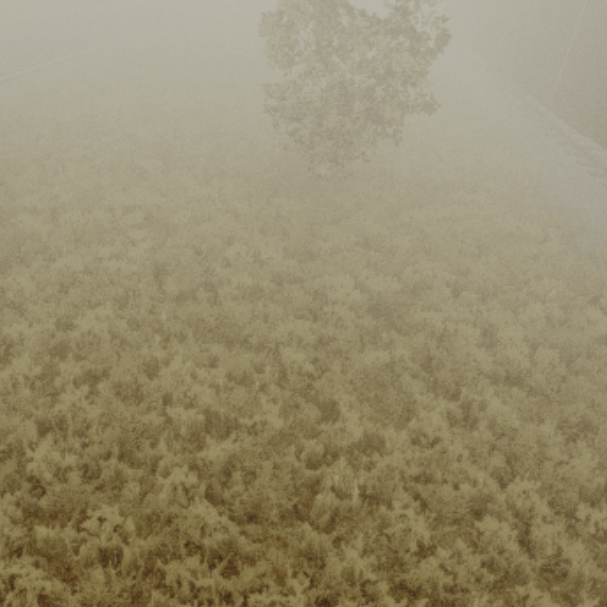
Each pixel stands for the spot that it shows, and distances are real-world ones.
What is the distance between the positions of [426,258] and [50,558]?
9307 millimetres

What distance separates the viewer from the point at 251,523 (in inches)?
262

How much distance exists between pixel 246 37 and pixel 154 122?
1934 centimetres

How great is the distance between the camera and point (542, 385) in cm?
953

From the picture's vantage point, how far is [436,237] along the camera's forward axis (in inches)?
501

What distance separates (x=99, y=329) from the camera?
8.14 m

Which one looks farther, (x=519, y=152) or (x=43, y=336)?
(x=519, y=152)

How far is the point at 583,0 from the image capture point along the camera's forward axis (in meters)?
18.6

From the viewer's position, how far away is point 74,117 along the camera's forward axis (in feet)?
53.6

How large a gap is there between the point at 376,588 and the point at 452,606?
2.97 ft

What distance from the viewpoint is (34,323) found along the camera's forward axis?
25.8 feet

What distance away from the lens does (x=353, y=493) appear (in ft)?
22.3

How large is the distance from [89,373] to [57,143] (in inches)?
355

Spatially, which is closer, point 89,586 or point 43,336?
point 89,586

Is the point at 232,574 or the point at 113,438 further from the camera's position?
the point at 113,438

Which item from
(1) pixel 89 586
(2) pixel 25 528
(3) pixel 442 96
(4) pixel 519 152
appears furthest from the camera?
(3) pixel 442 96

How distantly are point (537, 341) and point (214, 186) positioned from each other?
811 cm

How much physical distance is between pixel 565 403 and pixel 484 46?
25.4m

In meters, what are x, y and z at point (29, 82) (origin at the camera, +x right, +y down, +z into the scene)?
(-10.73, -8.67, 20.07)

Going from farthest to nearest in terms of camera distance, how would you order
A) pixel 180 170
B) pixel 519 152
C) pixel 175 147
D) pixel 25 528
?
1. pixel 519 152
2. pixel 175 147
3. pixel 180 170
4. pixel 25 528

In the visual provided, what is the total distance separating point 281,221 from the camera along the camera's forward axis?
12249 mm

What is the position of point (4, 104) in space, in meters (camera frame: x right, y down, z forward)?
(-9.48, -6.30, 16.23)
